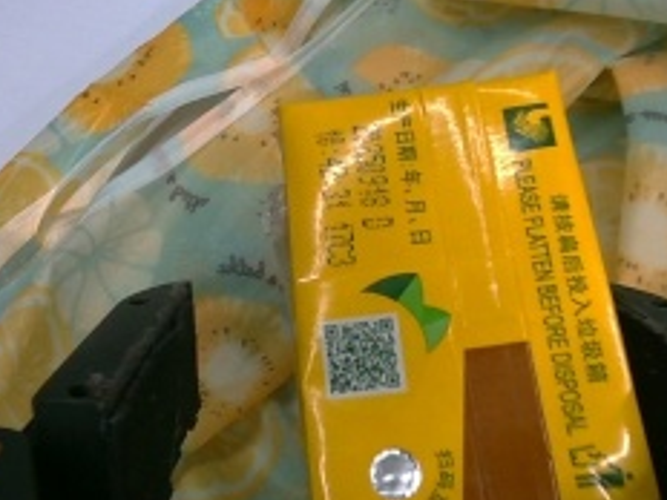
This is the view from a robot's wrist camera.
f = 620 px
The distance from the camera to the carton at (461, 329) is 7.9 cm.
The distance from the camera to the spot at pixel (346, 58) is 20.2 cm.
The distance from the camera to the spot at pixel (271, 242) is 17.4 cm.
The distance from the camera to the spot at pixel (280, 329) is 16.1 cm.
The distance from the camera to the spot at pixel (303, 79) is 20.0 cm.
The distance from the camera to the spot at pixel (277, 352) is 15.9 cm.
